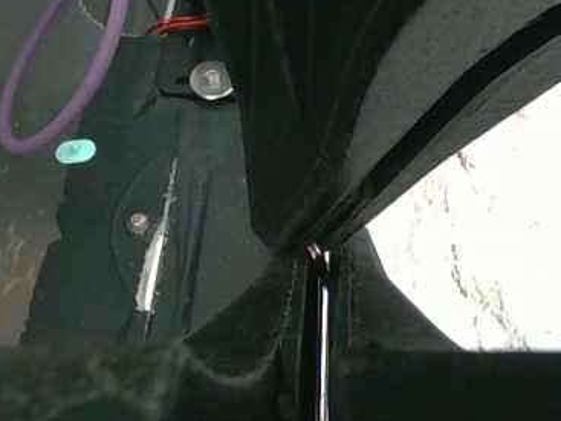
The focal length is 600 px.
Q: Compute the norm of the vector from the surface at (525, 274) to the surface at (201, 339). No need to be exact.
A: About 27 centimetres
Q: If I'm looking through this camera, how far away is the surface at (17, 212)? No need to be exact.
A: About 36 centimetres
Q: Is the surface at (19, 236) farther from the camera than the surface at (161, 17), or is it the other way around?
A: The surface at (161, 17)
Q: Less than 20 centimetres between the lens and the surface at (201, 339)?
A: Yes
